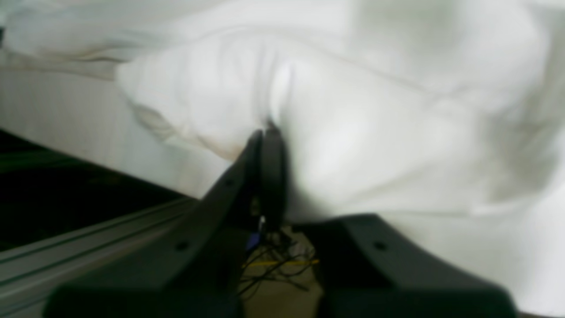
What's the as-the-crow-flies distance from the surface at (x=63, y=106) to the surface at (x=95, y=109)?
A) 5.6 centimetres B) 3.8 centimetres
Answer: A
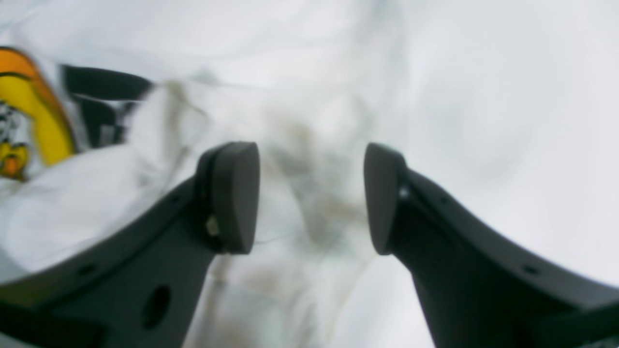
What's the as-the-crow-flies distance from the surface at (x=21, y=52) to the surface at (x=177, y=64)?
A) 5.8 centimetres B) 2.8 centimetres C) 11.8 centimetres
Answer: C
